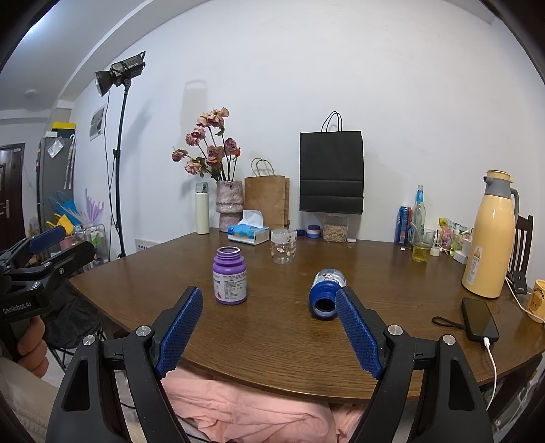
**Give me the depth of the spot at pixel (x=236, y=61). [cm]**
Depth: 88.5 cm.

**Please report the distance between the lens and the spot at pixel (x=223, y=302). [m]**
About 0.367 m from the camera.

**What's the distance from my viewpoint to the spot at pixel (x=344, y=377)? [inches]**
Roughly 7.8 in.

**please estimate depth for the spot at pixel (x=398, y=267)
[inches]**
Close to 21.2 in.

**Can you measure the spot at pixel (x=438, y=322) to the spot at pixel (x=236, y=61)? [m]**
It comes to 1.378 m.

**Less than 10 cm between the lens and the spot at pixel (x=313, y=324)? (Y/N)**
N

